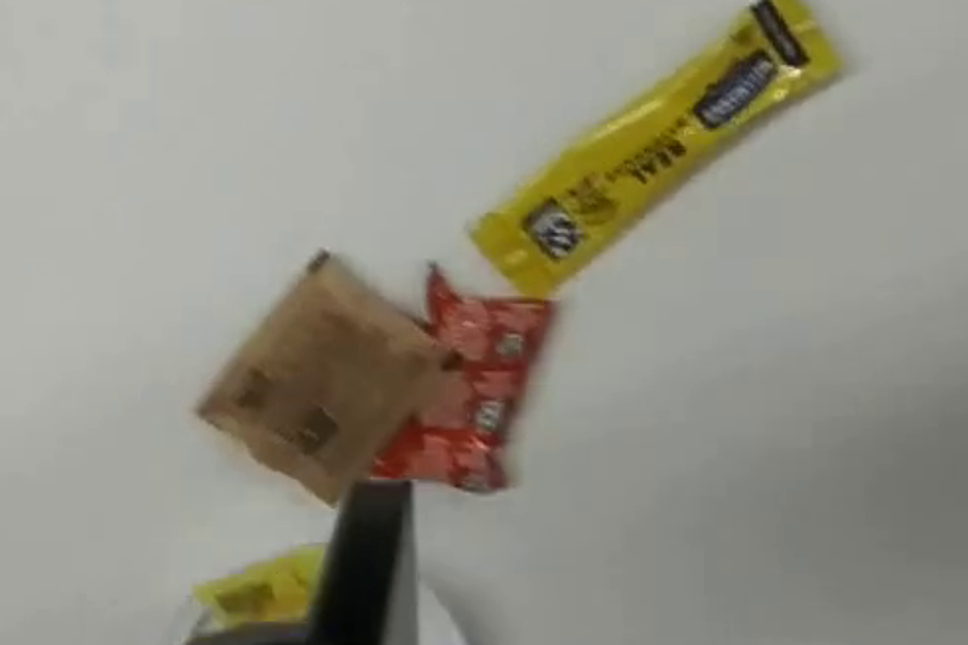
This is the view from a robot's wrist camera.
Input: Which side of the frame, left or right, would you cut away to lose the tan packet located at (340, 369) while keeping the yellow packet located at (769, 64)?
Output: Left.
Input: If we want the yellow packet located at (769, 64) and the tan packet located at (340, 369) less likely to touch, which way should the yellow packet located at (769, 64) be nudged sideways in the picture, right or left?
Output: Right.
